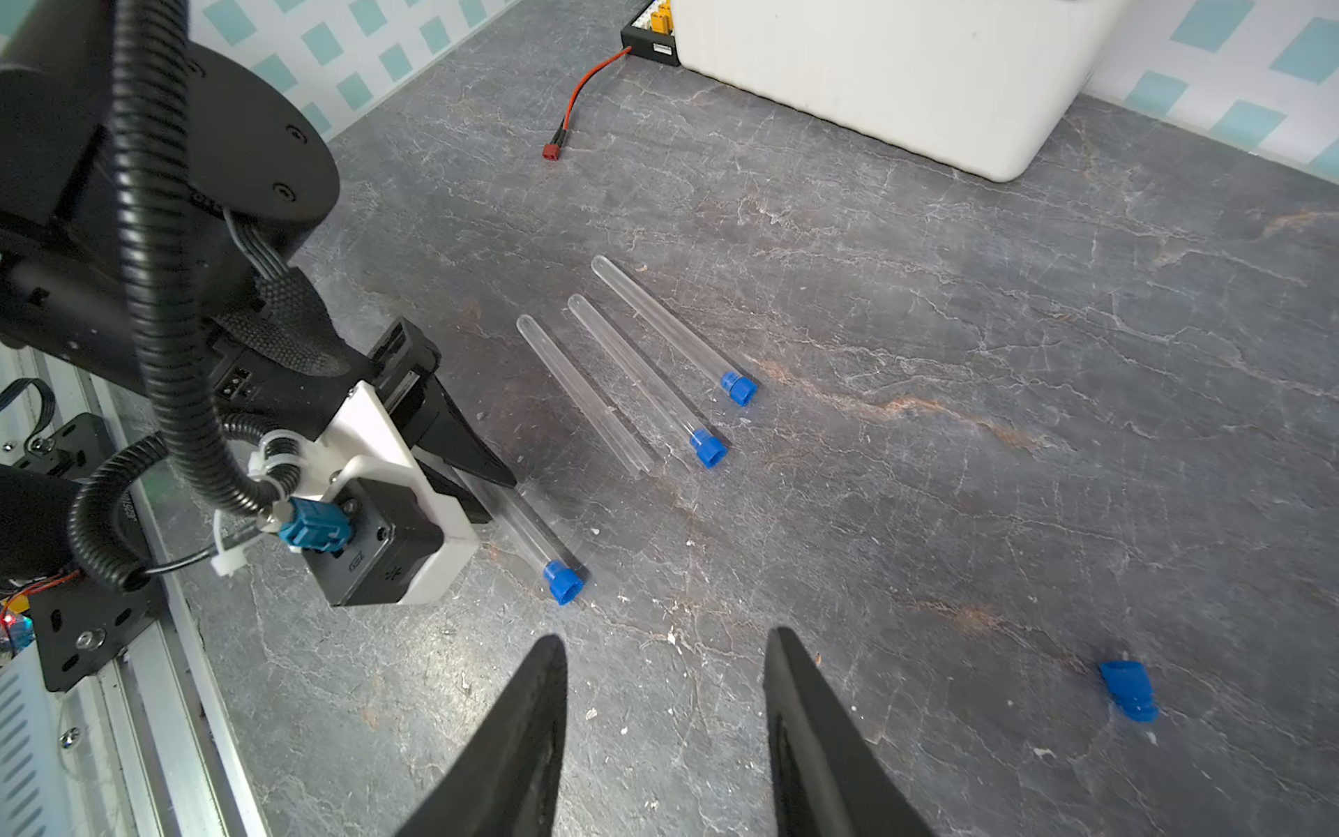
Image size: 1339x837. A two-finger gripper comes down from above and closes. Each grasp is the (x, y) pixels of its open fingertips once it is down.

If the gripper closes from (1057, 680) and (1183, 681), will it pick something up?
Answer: Yes

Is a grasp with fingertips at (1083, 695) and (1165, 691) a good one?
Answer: Yes

